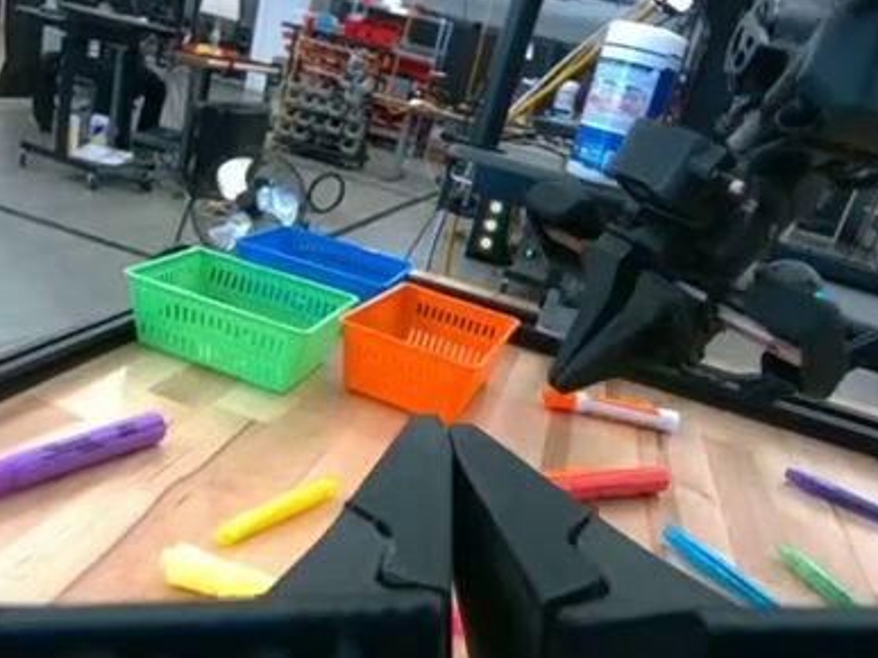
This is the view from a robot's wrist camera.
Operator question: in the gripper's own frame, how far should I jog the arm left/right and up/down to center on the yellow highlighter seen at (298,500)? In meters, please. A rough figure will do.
Move the gripper 0.05 m left and 0.13 m down.
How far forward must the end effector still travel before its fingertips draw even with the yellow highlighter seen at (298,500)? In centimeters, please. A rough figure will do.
Around 18 cm forward.
